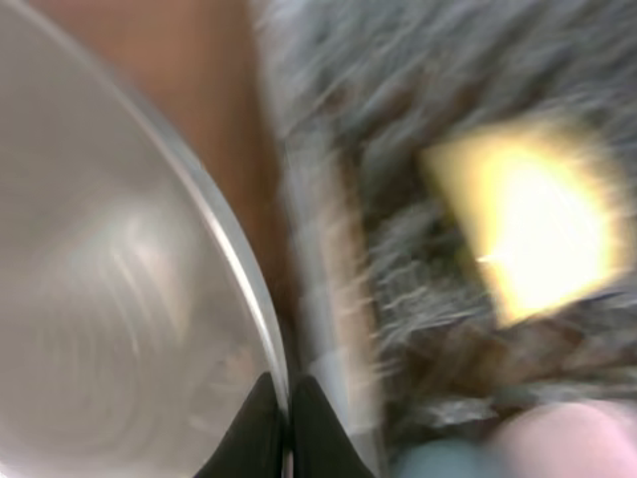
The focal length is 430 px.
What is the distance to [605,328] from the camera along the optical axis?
308 mm

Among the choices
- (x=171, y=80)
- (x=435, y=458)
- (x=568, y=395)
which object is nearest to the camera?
(x=435, y=458)

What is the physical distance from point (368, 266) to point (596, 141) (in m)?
0.21

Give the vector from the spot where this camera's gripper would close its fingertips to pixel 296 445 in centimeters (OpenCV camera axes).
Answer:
(0.5, -0.4, -3.0)

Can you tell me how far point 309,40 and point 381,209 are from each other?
0.533 ft

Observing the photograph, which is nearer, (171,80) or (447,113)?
(447,113)

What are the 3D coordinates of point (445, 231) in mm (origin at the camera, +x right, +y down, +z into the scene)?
(91, -5, 323)

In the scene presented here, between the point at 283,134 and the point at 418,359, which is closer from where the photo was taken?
the point at 418,359

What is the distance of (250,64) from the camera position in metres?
0.39

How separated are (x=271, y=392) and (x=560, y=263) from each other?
19.7 cm

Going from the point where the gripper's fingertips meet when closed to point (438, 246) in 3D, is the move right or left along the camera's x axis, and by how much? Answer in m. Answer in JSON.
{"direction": "right", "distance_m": 0.095}

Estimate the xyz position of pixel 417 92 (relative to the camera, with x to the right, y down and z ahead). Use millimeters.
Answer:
(79, -119, 357)

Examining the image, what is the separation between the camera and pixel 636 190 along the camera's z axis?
337 mm

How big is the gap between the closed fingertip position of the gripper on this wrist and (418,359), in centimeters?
22.2

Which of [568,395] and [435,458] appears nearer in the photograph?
[435,458]

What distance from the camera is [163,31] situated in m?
0.39

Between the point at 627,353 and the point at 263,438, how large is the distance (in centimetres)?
32.4

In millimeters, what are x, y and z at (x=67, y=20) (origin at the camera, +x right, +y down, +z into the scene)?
(-245, -213, 395)

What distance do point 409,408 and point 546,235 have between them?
0.14 m

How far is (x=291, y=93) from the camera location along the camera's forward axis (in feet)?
1.02

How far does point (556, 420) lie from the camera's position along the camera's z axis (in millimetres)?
281

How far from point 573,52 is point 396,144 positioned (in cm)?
16.6

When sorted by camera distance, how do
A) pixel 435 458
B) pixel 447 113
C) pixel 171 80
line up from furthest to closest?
1. pixel 171 80
2. pixel 447 113
3. pixel 435 458

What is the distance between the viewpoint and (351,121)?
35.0 centimetres

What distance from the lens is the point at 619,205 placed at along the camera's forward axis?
0.33m

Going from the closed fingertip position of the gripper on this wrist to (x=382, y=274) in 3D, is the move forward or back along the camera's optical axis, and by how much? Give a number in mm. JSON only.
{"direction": "forward", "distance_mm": 218}

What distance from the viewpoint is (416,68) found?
36.3cm
